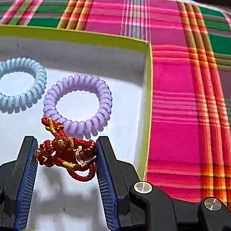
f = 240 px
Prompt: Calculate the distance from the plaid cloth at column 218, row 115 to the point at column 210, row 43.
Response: That's roughly 9.5 centimetres.

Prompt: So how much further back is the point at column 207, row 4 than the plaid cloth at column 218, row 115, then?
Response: Around 19.0 centimetres, I think.

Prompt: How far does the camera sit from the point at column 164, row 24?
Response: Looks like 24.8 centimetres.

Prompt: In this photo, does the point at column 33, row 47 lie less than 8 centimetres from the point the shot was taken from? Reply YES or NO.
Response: NO

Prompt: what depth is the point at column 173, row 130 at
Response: About 17.3 centimetres from the camera.

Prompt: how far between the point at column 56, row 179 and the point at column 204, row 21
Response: About 24.1 centimetres apart.

